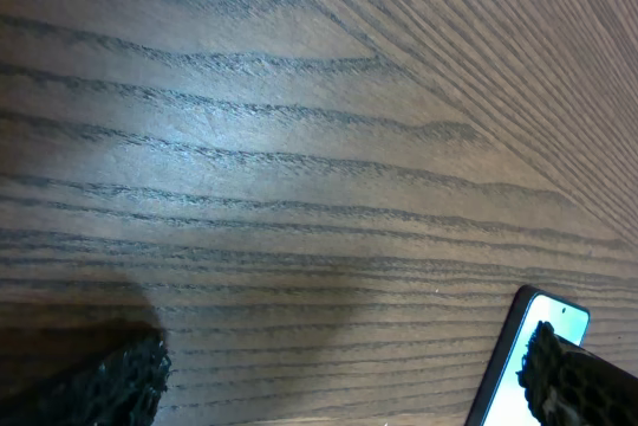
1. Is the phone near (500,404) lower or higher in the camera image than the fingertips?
The phone near (500,404) is lower in the camera image.
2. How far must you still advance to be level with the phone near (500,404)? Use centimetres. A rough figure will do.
6 cm along the approach axis.
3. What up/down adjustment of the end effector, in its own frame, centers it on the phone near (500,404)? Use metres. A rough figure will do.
Move the gripper 0.10 m down.
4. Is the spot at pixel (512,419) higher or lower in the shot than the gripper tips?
The spot at pixel (512,419) is lower in the shot.
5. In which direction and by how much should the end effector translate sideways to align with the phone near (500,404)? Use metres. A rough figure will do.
Approximately 0.08 m to the right.
